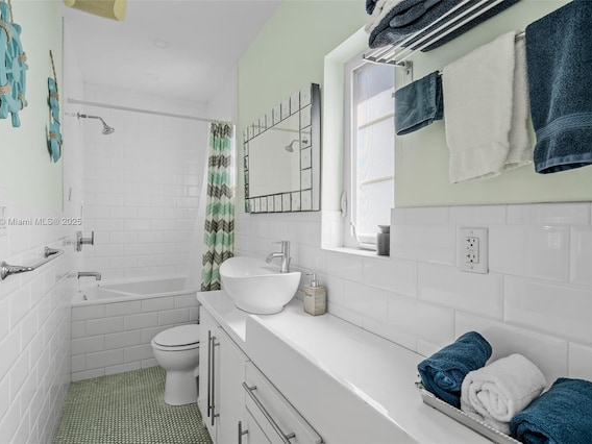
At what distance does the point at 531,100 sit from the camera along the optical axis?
777 mm

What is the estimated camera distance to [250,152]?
2.55 metres

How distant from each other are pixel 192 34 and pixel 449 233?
231 centimetres

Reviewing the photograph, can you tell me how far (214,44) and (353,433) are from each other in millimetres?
2696

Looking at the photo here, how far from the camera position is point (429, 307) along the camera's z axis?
1073mm

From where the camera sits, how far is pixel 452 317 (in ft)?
3.29

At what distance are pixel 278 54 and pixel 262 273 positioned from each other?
138 centimetres

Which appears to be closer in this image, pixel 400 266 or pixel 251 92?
pixel 400 266

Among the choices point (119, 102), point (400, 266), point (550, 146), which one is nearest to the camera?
point (550, 146)

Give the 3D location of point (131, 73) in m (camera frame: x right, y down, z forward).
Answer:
(-1.54, -1.39, 3.08)

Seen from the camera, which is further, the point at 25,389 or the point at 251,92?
the point at 251,92

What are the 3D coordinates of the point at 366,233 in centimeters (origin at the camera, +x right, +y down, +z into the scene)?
(33, 6, 159)

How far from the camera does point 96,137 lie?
342cm

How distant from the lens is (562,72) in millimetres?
688

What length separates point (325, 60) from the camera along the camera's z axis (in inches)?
65.1

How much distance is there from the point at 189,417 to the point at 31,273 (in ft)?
4.45

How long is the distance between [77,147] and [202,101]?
1.49m

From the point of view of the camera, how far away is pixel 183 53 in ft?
8.82

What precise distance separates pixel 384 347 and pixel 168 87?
3344 mm

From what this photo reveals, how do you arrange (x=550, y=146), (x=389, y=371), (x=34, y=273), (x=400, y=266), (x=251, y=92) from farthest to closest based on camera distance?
(x=251, y=92) → (x=34, y=273) → (x=400, y=266) → (x=389, y=371) → (x=550, y=146)

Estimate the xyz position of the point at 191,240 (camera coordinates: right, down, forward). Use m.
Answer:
(-1.25, 0.22, 3.95)

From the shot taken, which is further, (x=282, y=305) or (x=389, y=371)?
(x=282, y=305)

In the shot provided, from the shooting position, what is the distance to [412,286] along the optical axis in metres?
1.14
